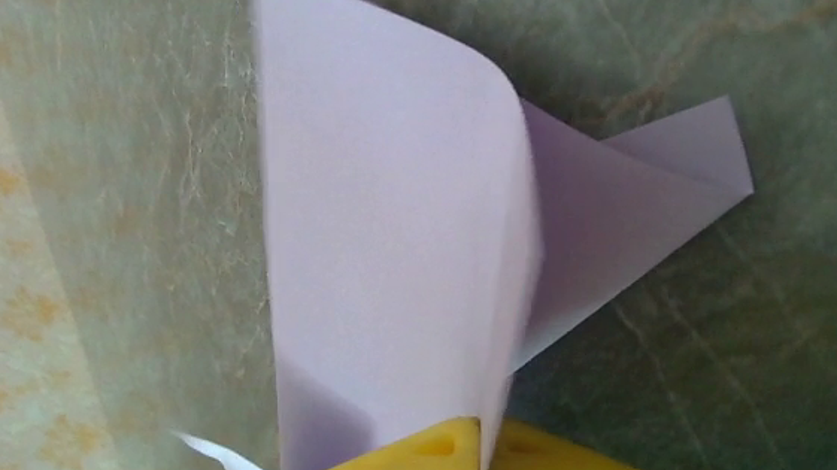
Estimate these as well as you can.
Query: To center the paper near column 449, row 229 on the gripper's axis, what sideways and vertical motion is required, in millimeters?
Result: 6 to the left, then 30 up
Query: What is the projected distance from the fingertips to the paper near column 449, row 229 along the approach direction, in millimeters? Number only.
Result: 17
